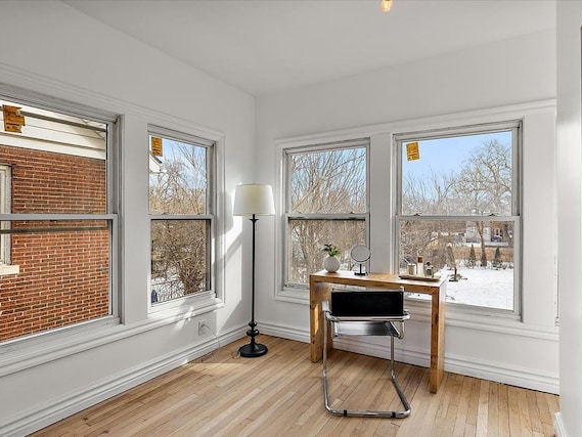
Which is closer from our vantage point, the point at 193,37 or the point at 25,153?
the point at 25,153

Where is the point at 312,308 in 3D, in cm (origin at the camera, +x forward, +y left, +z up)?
(317, -19, -80)

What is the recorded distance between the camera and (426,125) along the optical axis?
3.07 metres

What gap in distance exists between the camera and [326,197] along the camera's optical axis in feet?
12.1

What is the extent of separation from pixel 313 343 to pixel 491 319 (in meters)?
1.47

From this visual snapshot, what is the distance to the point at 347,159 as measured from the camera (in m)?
3.56

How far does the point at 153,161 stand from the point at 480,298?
2.96 meters

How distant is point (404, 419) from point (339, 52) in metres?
2.78

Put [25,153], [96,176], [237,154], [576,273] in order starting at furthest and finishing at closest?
[237,154] > [96,176] > [25,153] > [576,273]

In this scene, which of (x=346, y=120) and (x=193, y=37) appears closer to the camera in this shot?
(x=193, y=37)

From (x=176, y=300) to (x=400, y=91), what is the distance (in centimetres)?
274

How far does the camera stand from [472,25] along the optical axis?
2549mm

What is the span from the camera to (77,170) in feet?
8.16

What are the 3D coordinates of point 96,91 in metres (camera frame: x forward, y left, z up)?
(2.49, 1.35, 0.88)

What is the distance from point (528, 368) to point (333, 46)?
9.58 ft

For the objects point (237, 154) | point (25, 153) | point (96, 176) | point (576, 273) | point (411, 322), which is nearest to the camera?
point (576, 273)

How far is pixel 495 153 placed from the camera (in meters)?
2.90

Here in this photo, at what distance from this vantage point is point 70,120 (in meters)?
2.46

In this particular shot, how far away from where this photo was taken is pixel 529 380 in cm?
267

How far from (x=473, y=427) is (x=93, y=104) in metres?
3.25

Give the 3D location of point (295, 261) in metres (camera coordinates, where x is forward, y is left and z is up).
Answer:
(3.88, -0.05, -0.47)

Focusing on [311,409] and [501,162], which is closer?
[311,409]

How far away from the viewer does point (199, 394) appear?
2.61 meters
